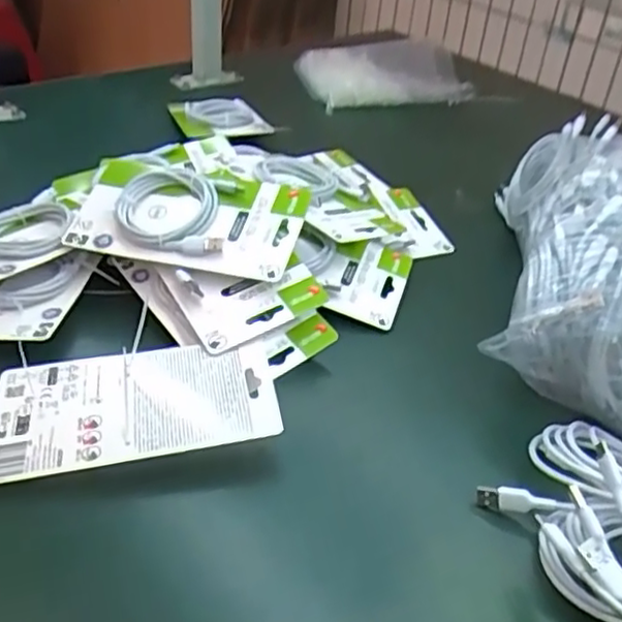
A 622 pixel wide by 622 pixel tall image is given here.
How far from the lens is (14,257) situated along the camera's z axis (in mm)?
554

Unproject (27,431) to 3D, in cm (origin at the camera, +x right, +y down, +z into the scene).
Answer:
(-18.1, 7.7, 45.2)

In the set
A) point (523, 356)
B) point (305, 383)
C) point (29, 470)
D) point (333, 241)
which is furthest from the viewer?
point (333, 241)

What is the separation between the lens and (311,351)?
519 mm

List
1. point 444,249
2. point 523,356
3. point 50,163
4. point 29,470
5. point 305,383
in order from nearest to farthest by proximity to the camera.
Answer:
1. point 29,470
2. point 523,356
3. point 305,383
4. point 444,249
5. point 50,163

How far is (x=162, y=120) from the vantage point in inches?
33.99

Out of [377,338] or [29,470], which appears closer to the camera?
[29,470]

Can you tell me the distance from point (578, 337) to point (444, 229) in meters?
0.240

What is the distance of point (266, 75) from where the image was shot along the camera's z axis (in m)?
0.955

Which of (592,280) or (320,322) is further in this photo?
(320,322)

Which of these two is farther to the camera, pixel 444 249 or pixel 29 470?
pixel 444 249

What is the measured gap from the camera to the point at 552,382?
0.496m

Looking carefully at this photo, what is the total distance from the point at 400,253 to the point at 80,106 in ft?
1.562

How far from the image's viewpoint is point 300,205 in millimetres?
552

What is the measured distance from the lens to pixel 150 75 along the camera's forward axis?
903mm

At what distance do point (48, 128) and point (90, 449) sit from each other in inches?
20.81

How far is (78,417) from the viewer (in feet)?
1.507

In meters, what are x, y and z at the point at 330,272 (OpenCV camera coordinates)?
(0.016, -0.032, 0.577)

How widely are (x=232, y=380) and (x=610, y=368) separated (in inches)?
9.80

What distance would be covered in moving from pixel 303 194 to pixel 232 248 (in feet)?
0.229

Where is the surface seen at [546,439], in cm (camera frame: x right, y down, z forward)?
(15.6, 8.5, 45.6)

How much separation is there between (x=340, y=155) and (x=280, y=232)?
237 mm

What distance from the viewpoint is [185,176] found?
22.13 inches
